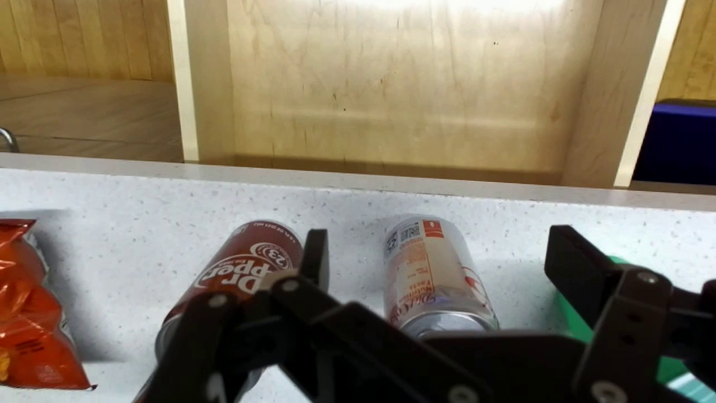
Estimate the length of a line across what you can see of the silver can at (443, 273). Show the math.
True size ≈ 5.3 cm
Edge pixels: (383, 279), (476, 270)
Apparent size = sqrt((476 - 383)^2 + (279 - 270)^2) = 93 px
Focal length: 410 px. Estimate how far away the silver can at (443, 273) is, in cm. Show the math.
Distance = focal length * true size / apparent size = 410 * 5.3 / 93 = 23.4 cm
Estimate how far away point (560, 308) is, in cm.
29.7
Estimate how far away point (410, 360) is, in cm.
8.0
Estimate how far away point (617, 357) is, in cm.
8.0
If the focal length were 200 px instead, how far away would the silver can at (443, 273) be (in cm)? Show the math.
Distance = focal length * true size / apparent size = 200 * 5.3 / 93 = 11.4 cm
